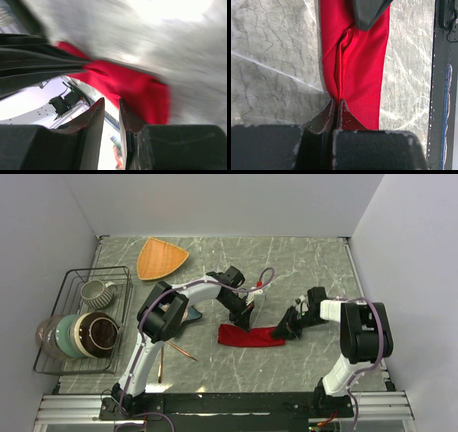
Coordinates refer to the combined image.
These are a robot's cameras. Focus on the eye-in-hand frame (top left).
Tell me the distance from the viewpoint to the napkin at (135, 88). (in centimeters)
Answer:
12.2
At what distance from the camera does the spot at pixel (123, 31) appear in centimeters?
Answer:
10.1
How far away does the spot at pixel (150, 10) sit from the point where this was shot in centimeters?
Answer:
7.2
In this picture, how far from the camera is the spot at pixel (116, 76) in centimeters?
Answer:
14.2
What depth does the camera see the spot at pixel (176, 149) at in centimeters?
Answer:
3.0
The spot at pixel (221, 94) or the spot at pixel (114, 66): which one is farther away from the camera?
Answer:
spot at pixel (114, 66)
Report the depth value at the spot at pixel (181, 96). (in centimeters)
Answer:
10.0
